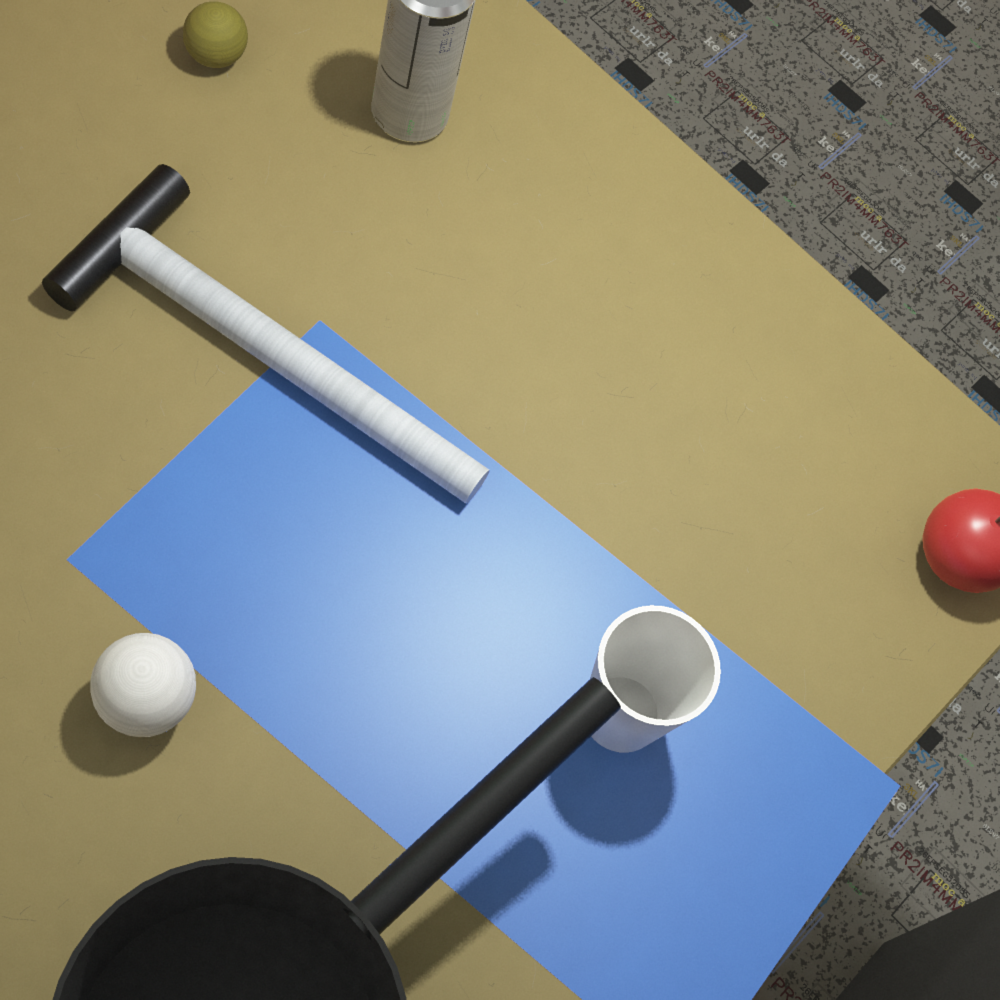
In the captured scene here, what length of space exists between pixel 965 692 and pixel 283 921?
48.00 inches

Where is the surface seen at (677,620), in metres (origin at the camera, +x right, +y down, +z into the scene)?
(0.098, 0.066, 0.926)

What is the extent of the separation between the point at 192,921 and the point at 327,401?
31.8 cm

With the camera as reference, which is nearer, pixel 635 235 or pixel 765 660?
pixel 765 660

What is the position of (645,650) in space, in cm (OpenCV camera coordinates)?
(8.3, 8.6, 96.3)

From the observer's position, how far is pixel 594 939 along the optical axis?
932 millimetres

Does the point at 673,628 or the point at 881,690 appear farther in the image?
the point at 881,690

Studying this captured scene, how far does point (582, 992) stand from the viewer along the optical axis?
919mm

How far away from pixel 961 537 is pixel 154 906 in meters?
0.517

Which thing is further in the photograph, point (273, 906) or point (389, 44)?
point (389, 44)

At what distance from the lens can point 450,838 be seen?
0.835 m

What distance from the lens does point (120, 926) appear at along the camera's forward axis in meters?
0.840

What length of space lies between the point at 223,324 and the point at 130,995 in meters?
0.398

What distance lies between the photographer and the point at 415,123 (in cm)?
110.8

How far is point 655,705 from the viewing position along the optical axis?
39.00 inches

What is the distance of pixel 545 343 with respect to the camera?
3.559 feet

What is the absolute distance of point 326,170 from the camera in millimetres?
1111
